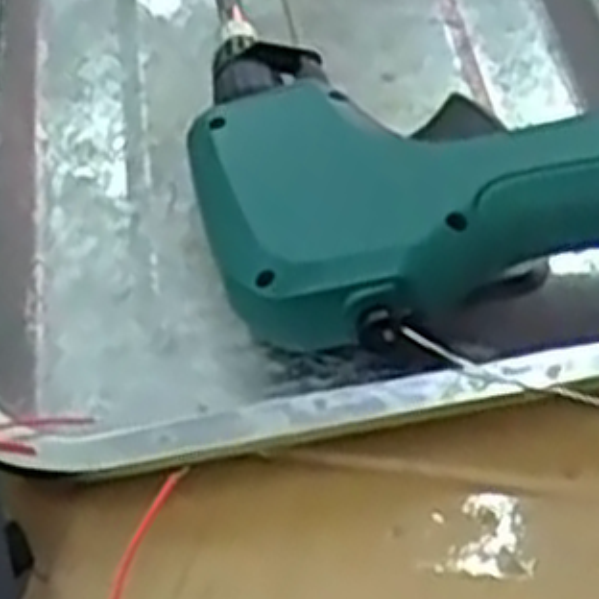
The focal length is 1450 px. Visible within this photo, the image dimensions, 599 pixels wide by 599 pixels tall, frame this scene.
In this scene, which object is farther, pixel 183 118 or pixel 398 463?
pixel 183 118

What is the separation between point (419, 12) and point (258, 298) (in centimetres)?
16.1

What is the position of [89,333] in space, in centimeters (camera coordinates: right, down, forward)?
(-5.7, 0.9, 39.5)

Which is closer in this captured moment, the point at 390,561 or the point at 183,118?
the point at 390,561

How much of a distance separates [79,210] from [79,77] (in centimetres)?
6.7

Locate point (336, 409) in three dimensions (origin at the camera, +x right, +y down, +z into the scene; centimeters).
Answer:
(0.9, 2.6, 34.0)

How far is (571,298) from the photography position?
1.255 ft

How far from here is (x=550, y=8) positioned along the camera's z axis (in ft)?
1.55

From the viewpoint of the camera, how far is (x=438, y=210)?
0.36 meters

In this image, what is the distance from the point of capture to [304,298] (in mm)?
359

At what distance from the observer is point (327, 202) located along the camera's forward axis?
1.231ft

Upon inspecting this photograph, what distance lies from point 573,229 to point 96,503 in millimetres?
135

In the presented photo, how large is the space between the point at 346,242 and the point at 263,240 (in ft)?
0.07

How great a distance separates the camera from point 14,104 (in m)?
0.46

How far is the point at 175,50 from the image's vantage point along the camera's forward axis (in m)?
0.49

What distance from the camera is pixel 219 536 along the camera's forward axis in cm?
34.5

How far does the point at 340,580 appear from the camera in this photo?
332mm

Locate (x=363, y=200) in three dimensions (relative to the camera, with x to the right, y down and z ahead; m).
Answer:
(0.017, -0.025, 0.373)

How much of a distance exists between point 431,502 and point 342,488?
0.02 metres

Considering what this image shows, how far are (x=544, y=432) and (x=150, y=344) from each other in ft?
0.36
